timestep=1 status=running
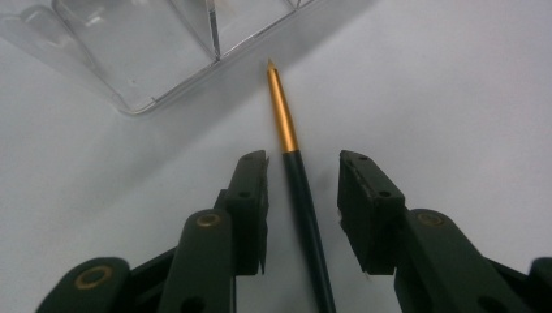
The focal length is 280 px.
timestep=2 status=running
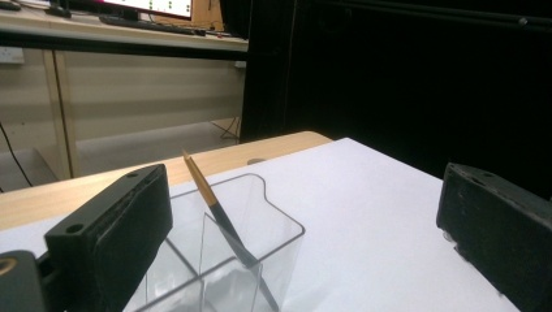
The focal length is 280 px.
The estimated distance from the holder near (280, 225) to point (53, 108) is 136 centimetres.
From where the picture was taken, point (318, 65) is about 148 centimetres away.
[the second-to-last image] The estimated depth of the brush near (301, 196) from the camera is 11 centimetres.
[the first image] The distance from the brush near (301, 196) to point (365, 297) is 5 centimetres.
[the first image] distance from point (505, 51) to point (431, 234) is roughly 13 centimetres
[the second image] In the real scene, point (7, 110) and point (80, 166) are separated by 43 centimetres, point to point.
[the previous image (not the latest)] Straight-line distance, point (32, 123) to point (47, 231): 4 centimetres.
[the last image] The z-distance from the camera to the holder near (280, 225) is 21 centimetres.
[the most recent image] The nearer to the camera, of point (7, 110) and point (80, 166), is point (7, 110).
